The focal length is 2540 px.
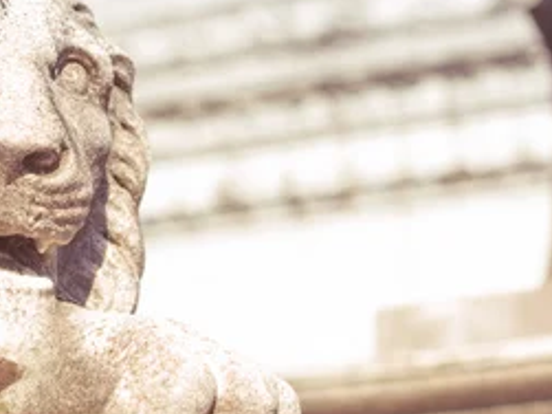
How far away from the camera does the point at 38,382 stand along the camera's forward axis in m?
2.55

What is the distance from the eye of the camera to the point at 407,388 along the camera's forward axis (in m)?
5.55

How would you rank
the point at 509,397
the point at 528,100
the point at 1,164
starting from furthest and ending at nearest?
the point at 528,100 > the point at 509,397 > the point at 1,164

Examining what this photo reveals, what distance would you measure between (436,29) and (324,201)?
1142 millimetres

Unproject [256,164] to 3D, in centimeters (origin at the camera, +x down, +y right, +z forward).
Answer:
(-24, -11, 1436)

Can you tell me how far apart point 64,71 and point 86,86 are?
0.11ft

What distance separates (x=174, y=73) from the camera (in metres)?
14.9

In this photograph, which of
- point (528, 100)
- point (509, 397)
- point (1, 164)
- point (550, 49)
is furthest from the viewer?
point (528, 100)

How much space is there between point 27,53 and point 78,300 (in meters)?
0.32

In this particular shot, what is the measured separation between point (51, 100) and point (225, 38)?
40.4 feet

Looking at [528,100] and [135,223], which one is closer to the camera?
[135,223]

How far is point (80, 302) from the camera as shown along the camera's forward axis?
2.82 m

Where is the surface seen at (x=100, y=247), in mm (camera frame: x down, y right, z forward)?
(46, -199, 2864)

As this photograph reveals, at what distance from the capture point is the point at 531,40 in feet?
45.2

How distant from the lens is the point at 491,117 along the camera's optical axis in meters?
13.8

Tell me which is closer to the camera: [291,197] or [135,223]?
[135,223]

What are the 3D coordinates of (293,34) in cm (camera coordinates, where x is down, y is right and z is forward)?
(-100, 10, 1475)

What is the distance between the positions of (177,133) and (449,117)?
1677 mm

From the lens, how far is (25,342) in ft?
8.36

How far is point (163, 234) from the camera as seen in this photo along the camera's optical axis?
14360 millimetres

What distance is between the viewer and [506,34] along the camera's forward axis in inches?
547

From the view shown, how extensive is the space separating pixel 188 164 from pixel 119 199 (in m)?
11.6

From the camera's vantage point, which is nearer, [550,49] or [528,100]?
[550,49]
